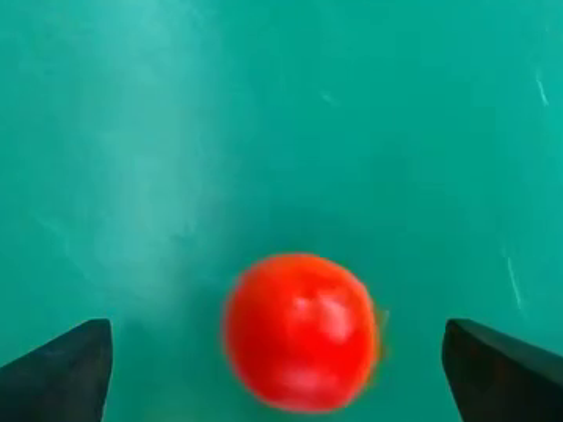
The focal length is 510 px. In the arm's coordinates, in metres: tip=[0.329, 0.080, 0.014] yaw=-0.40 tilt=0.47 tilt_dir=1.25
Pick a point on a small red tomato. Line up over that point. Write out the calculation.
Small red tomato: pixel (301, 330)
Spot straight below the gripper: (291, 346)
Gap right in the picture ≈ 0.002 m
Gap up in the picture ≈ 0.004 m
Picture right, in the arm's axes = (cos(yaw), sin(yaw)) = (cos(-0.40), sin(-0.40)) = (0.921, -0.389)
Picture up, in the arm's axes = (-sin(yaw), cos(yaw)) = (0.389, 0.921)
Move = gap right × picture right + gap up × picture up = 0.002 × (0.921, -0.389) + 0.004 × (0.389, 0.921) = (0.003, 0.003) m
Goal = tip + move = (0.329, 0.080) + (0.003, 0.003) = (0.332, 0.083) m
Distance to move = √(0.003² + 0.003²) = 0.004 m
Lined up before moving (within 0.02 m)? 0.004 < 0.02, so yes
